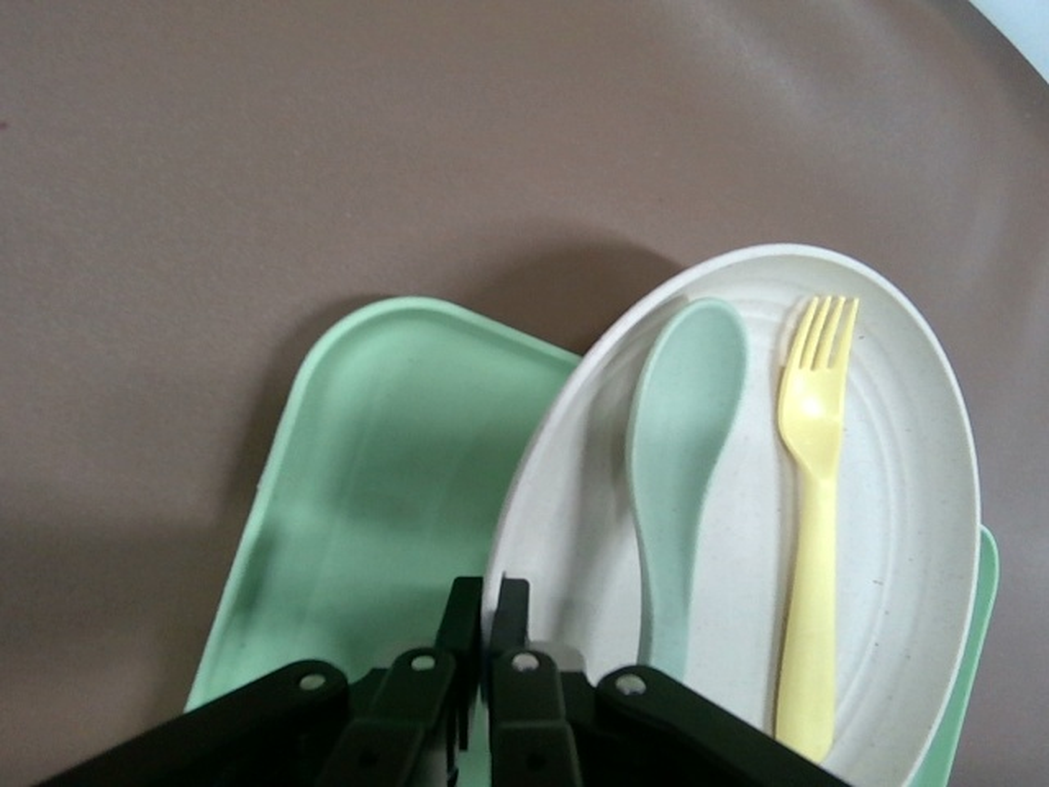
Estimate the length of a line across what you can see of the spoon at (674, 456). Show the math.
Real size ≈ 8.5 cm
Endpoints: (642, 619), (706, 299)
Size in pixels = √((706 - 642)² + (619 - 299)²) = 326 px
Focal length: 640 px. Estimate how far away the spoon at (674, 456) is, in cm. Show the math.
Depth = focal length · real size / size in pixels = 640 · 8.5 / 326 = 16.7 cm
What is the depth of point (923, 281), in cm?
30.7
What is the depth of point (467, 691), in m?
0.132
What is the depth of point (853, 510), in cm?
22.0
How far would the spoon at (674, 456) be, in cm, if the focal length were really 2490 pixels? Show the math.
Depth = focal length · real size / size in pixels = 2490 · 8.5 / 326 = 64.9 cm
